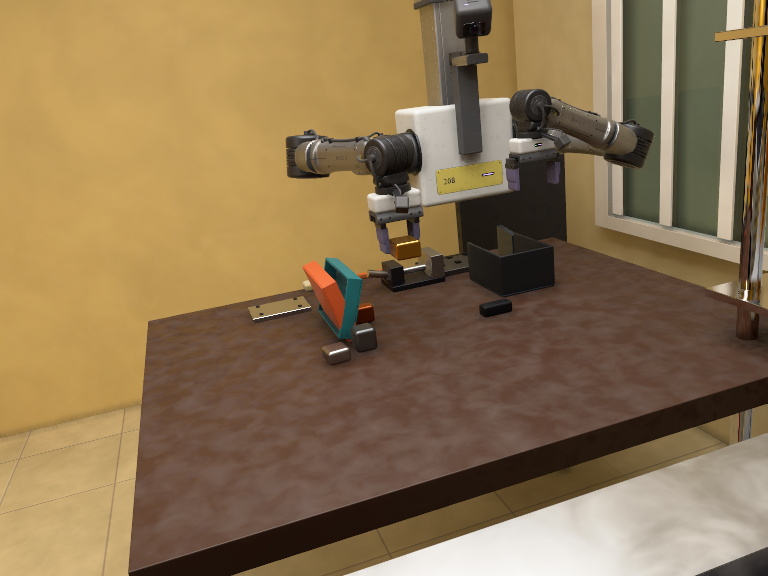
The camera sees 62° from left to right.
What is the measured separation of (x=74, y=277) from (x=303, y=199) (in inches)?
41.15

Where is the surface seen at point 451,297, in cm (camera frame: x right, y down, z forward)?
(16.4, 2.3, 154.4)

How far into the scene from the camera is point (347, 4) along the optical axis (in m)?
2.797

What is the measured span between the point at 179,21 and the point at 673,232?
6.790 feet

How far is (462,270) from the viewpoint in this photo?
1716 mm

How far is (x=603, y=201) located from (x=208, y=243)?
1690 millimetres

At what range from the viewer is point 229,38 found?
8.801 ft

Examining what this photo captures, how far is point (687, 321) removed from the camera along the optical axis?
124.6cm

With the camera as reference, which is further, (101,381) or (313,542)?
(101,381)

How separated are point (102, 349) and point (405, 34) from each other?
6.471 feet

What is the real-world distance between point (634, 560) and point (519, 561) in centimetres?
7.8

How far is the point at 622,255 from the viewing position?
8.060 ft

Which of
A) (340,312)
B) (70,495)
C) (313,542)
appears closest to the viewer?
(313,542)

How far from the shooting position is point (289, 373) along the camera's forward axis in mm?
1233

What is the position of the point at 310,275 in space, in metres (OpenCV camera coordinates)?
(-0.160, -0.027, 1.387)

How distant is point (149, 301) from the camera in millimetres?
2855

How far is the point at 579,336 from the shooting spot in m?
1.239

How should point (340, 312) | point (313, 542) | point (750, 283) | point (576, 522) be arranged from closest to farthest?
point (576, 522)
point (313, 542)
point (750, 283)
point (340, 312)

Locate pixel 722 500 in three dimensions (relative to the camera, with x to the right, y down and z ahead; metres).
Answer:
(0.257, 0.162, 0.484)

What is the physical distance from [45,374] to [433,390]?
7.618 feet

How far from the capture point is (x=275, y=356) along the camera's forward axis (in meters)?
1.322

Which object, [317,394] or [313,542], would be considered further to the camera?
[317,394]

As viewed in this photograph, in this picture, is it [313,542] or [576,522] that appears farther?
[313,542]
